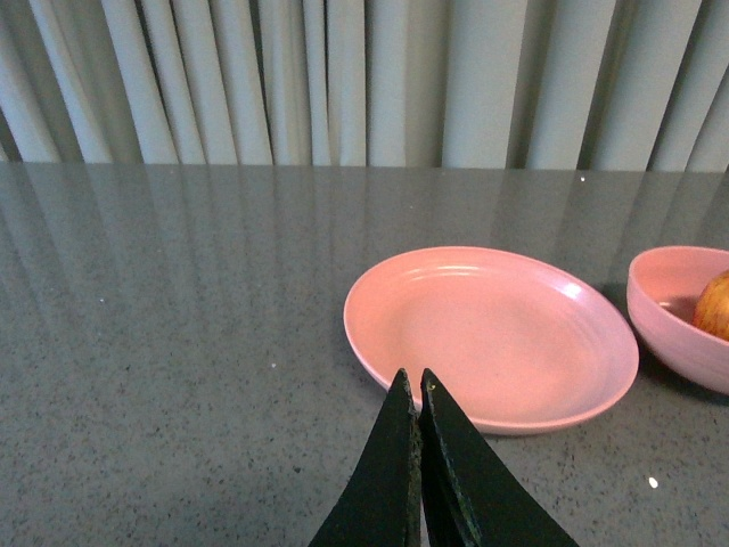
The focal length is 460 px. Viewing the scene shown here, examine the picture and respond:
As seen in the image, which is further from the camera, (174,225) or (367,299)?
(174,225)

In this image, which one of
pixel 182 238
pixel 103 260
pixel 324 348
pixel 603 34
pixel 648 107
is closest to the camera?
pixel 324 348

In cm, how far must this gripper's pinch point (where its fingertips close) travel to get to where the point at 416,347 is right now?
22.3

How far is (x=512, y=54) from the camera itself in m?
0.604

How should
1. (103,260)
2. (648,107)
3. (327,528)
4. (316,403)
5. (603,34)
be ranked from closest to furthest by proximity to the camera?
(327,528)
(316,403)
(103,260)
(603,34)
(648,107)

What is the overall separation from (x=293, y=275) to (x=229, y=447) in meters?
0.190

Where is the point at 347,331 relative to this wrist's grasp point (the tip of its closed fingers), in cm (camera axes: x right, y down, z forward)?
(-1.9, 1.2, 19.4)

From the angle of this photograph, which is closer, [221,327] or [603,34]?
[221,327]

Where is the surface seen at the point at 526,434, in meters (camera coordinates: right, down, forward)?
(0.094, 0.090, 0.262)

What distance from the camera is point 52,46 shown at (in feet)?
1.943

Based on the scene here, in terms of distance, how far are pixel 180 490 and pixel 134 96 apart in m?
0.586

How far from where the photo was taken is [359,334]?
0.308 m

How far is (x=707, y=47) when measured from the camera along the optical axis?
23.19 inches

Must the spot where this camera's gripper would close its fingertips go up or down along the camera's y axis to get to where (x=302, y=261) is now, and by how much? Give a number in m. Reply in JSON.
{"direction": "up", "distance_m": 0.039}

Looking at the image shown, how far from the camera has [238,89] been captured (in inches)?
24.54

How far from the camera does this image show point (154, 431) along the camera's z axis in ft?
0.853

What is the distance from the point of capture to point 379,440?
75 mm

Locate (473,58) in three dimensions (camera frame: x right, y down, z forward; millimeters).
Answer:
(147, -298, 609)

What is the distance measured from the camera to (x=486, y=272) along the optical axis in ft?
1.288

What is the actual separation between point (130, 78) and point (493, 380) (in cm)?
61.7

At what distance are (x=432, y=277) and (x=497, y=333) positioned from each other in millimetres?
78

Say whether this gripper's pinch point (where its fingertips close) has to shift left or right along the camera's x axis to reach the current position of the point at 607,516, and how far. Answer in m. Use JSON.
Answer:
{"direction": "right", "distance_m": 0.110}

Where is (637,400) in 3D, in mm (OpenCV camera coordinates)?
(174, 77, 287)

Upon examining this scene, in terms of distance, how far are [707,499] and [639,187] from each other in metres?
0.520

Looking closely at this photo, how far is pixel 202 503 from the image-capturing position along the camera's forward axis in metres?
0.223

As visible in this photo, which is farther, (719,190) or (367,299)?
(719,190)

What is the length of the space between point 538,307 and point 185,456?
0.893 ft
